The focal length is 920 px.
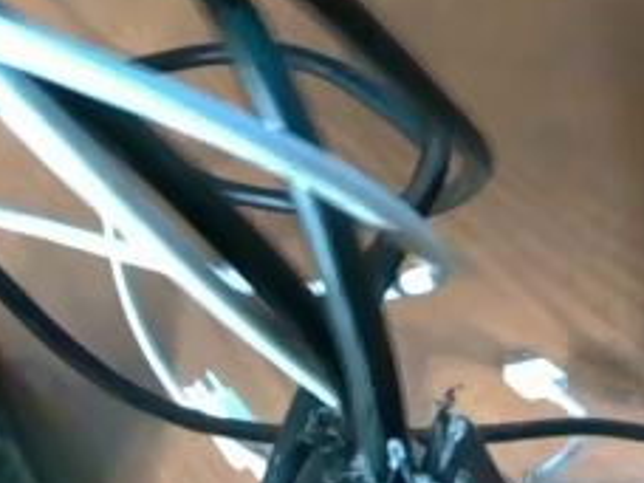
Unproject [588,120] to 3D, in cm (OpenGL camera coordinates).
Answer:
(10.4, 4.7, -34.7)

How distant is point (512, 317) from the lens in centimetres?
33.8

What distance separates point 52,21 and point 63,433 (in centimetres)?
36.0

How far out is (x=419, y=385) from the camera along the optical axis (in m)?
0.355

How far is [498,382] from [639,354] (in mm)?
54

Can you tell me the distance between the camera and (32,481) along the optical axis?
461 mm

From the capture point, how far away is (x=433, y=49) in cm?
42.1

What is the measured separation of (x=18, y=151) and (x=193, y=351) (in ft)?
0.937

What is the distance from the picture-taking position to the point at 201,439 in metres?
0.422

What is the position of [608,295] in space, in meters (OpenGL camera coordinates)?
(0.100, -0.018, -0.314)

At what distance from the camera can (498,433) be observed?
32.1 cm

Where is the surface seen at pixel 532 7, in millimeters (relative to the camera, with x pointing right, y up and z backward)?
(92, 103, -390)

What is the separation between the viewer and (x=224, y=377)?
0.428 m

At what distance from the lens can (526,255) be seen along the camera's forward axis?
343 mm

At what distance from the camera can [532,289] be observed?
336 millimetres

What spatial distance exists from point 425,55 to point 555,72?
2.96 inches
